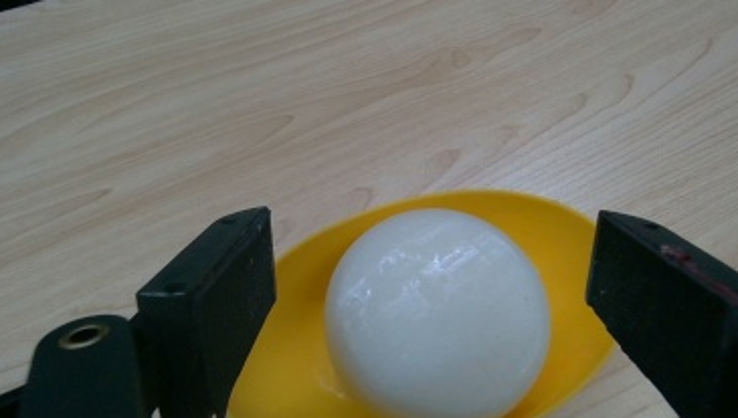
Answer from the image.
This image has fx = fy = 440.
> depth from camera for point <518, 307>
Approx. 117 millimeters.
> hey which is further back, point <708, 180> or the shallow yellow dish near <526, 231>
Point <708, 180>.
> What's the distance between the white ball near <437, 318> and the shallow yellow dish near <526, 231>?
Approx. 53 millimeters.
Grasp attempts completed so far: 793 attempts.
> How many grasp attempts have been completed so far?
A total of 793 grasp attempts have been completed so far.
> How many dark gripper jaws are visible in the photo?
Two dark gripper jaws are visible.
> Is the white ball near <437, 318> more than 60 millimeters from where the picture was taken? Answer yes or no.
Yes.
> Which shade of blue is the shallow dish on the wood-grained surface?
The shallow dish is not blue; it is yellow.
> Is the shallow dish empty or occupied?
Occupied by a rounded white object.
